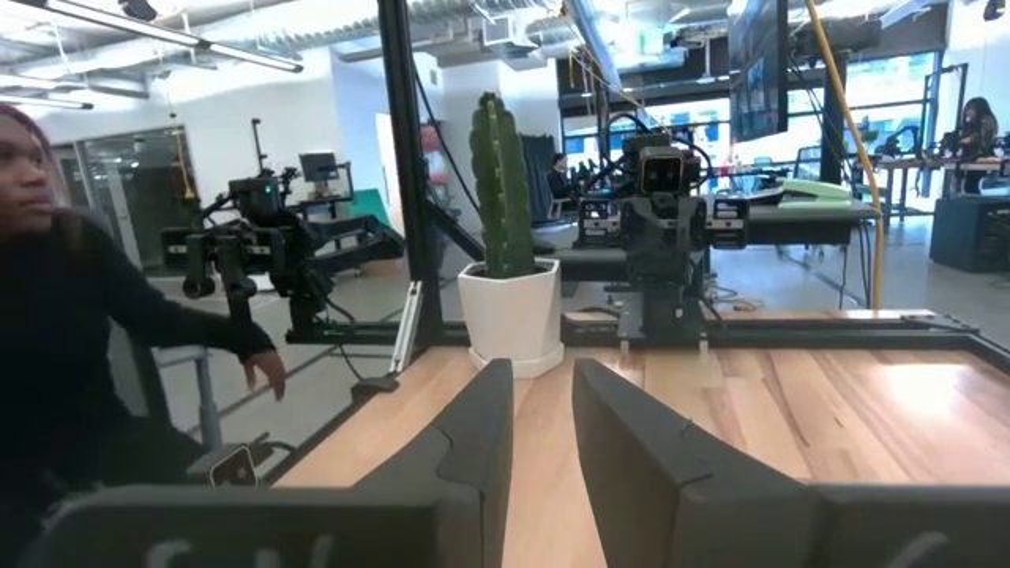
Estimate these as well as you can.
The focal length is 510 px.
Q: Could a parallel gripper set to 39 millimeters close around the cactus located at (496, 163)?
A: no
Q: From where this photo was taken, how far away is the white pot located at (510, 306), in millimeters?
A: 643 millimeters
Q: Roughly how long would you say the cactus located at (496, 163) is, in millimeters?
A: 229 millimeters
